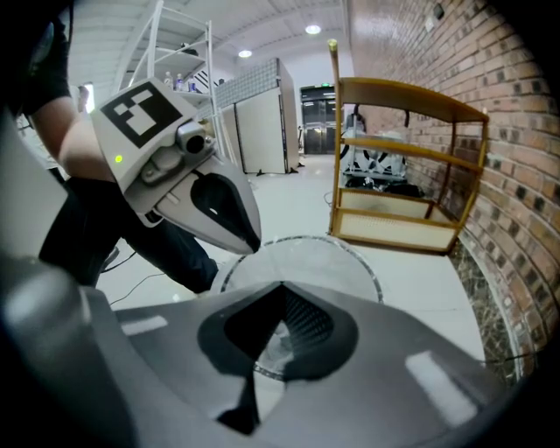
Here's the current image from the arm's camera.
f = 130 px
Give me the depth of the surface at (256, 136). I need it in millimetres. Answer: 1940
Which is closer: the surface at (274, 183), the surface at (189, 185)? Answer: surface at (189, 185)
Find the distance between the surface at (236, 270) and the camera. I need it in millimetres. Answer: 207
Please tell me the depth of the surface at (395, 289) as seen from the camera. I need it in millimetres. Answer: 357
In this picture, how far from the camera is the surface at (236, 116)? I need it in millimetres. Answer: 1891
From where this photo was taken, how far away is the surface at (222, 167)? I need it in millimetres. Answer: 128
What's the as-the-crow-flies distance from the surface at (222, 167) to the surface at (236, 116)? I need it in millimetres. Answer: 2569
